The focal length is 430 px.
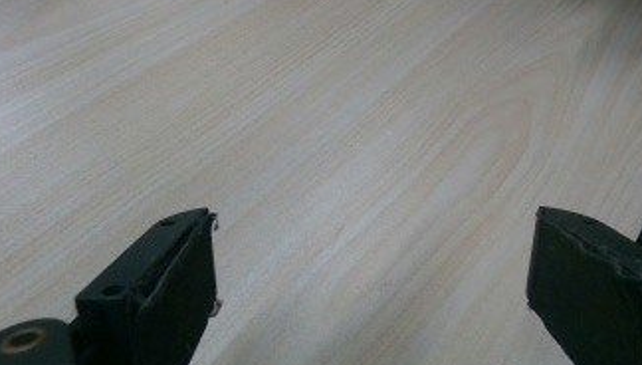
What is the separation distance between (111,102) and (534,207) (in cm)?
16.5

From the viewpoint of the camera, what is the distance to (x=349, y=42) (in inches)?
7.94

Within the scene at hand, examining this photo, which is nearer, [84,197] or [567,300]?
[567,300]

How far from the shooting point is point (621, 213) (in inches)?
6.08

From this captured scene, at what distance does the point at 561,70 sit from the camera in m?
0.20

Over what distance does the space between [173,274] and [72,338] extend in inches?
0.68

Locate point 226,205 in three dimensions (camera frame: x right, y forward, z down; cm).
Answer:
(-3.2, 14.8, 0.8)

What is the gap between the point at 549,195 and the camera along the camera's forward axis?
0.16 m

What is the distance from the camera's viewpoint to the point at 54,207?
143 millimetres

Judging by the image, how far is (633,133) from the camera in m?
0.18

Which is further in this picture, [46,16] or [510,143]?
[46,16]

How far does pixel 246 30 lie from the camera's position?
20.3 cm

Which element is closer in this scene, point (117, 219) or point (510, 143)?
point (117, 219)

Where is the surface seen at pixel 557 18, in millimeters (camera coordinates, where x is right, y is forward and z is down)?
(125, 224, -86)

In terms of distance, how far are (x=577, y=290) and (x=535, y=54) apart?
0.538 feet

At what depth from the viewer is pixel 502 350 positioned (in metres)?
0.12

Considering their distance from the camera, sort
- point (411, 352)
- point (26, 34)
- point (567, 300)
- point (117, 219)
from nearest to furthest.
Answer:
point (567, 300) → point (411, 352) → point (117, 219) → point (26, 34)

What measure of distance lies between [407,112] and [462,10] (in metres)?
0.08

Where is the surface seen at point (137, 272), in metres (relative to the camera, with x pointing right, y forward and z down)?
(-0.029, 0.069, 0.014)

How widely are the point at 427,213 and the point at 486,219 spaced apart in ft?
0.07

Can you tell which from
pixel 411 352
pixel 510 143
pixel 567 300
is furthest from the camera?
pixel 510 143

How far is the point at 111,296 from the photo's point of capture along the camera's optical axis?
0.06 m

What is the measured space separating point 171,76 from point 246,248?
8.7 centimetres
